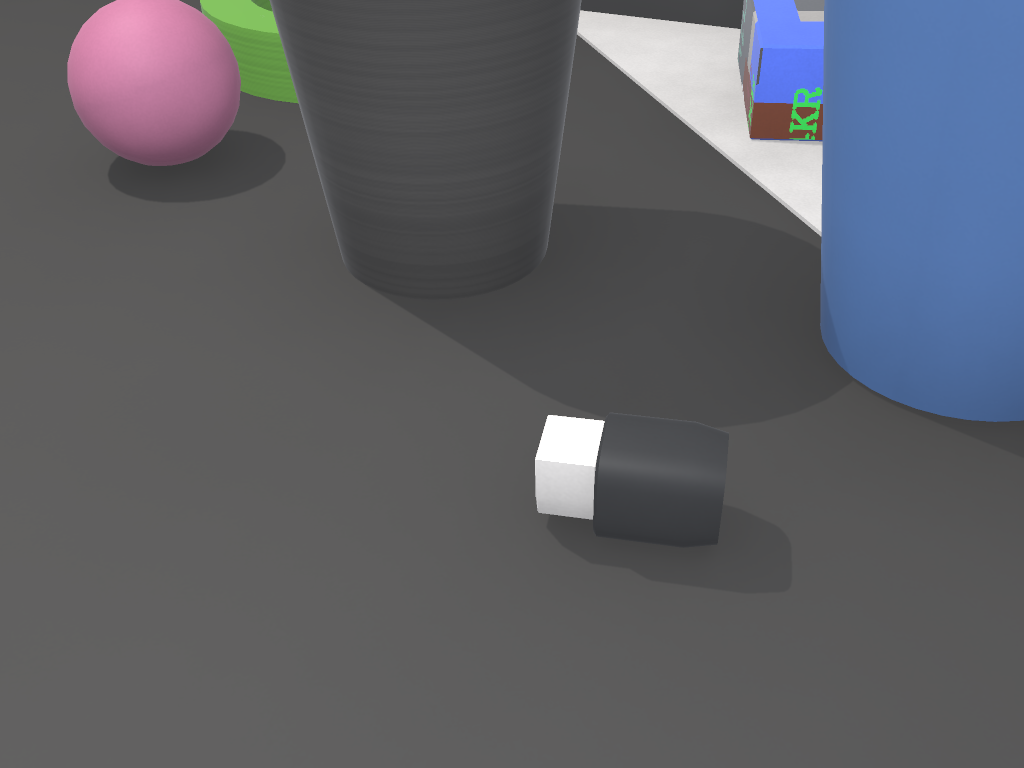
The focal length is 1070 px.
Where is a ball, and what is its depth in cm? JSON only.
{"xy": [154, 81], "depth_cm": 30.0}
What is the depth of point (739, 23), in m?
0.418
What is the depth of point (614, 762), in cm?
16.2
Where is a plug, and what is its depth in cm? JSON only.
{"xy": [635, 477], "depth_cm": 18.7}
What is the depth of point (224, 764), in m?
0.163
